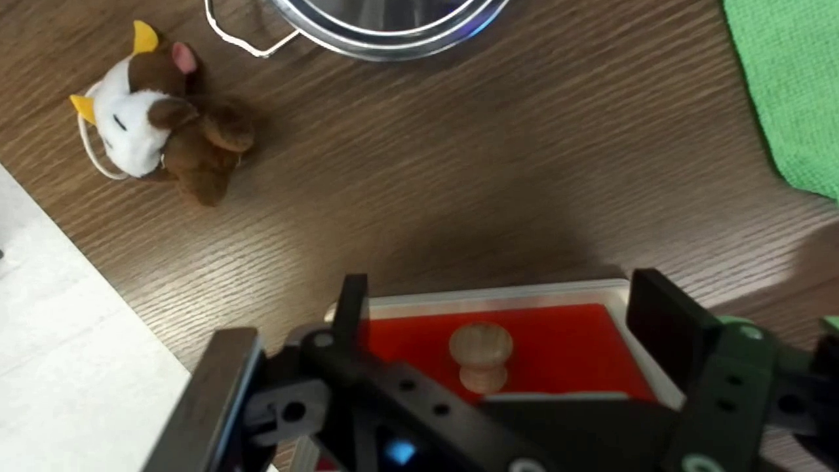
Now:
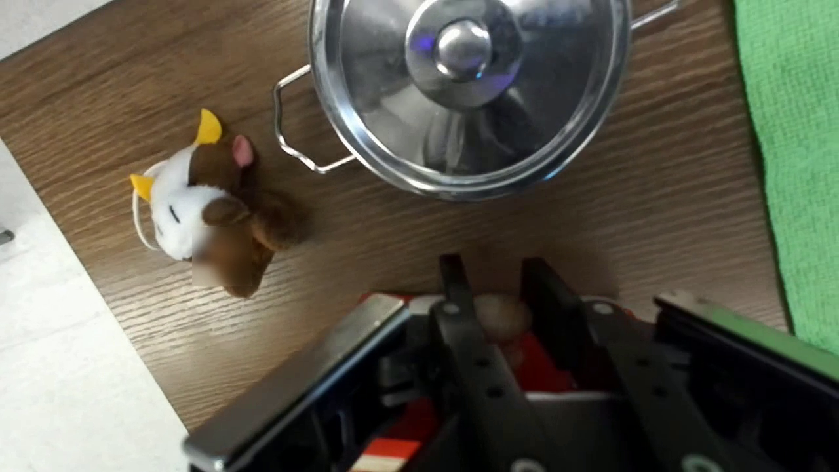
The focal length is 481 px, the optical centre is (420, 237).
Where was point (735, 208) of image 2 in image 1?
[697, 34]
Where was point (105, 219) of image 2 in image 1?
[60, 162]
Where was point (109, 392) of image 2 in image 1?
[128, 393]
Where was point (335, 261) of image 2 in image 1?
[301, 166]
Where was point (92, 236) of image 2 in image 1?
[51, 182]
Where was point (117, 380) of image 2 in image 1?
[134, 380]
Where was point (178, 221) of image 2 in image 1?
[125, 129]
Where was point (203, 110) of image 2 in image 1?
[136, 21]
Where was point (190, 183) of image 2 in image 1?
[131, 91]
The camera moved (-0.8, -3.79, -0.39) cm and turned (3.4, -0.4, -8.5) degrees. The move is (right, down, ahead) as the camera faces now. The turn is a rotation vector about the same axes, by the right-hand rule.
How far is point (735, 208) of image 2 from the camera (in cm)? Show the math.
Match in image 1: (697, 34)
Lens distortion: small
With the camera's turn undone = (697, 34) rotated by (-3.4, 0.4, 8.5) degrees = (720, 108)
Shift in y = 108 - 208 = -100 px
Pixels from centre = 108 - 237 = -129 px
Depth = (focal length · move down - pixels from centre · move ahead) / shift = (481 · (-3.79) - (-129) · (-0.39)) / (-100) = (-1822.99 - 50.31) / (-100) = -1873.3 / (-100) = 18.7 cm
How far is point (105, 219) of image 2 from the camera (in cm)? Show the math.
Match in image 1: (60, 162)
Lens distortion: small
With the camera's turn undone = (60, 162) rotated by (-3.4, 0.4, 8.5) degrees = (82, 140)
Shift in y = 140 - 219 = -79 px
Pixels from centre = 140 - 237 = -97 px
Depth = (focal length · move down - pixels from centre · move ahead) / shift = (481 · (-3.79) - (-97) · (-0.39)) / (-79) = (-1822.99 - 37.83) / (-79) = -1860.82 / (-79) = 23.6 cm
